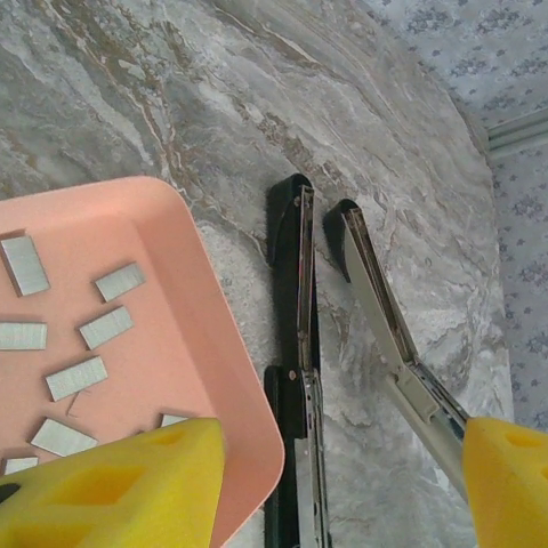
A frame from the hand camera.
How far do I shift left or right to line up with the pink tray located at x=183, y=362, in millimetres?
93 mm to the left, approximately.
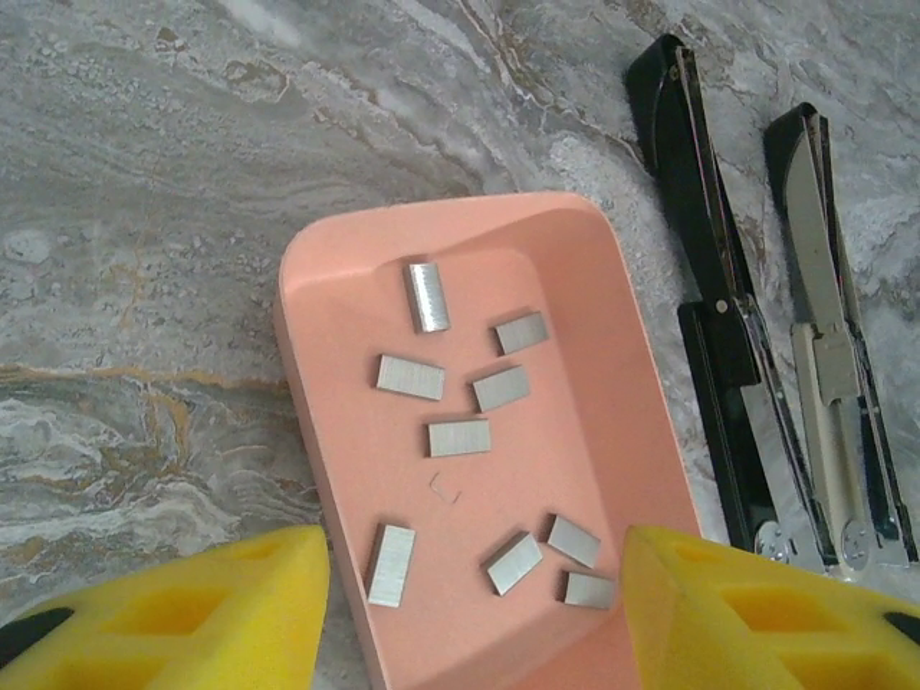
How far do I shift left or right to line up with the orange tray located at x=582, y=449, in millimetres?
48 mm to the right, approximately.
